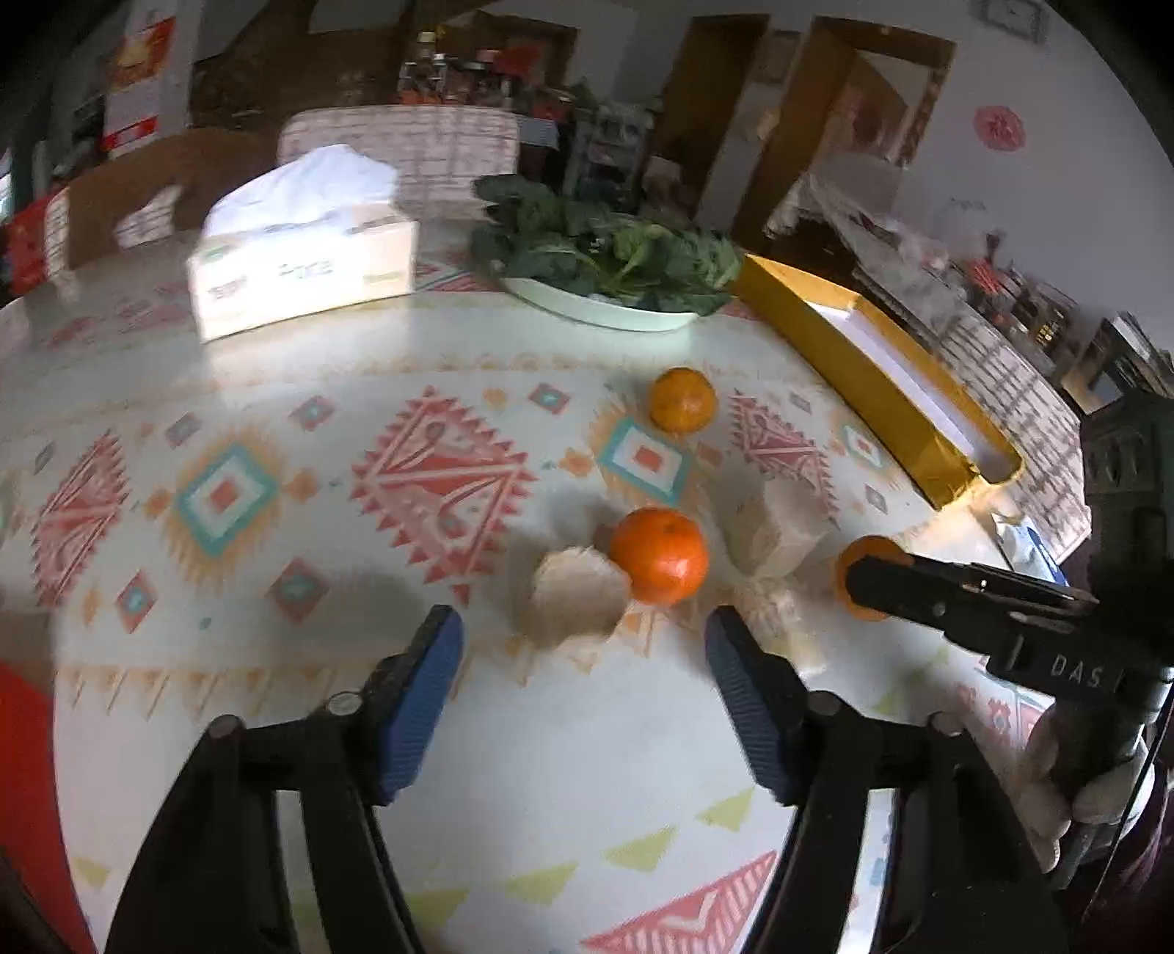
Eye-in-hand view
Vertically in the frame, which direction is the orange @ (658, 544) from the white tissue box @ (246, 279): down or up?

down

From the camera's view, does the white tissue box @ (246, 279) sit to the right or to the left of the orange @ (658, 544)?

left

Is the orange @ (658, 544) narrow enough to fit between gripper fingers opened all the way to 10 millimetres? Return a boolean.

false

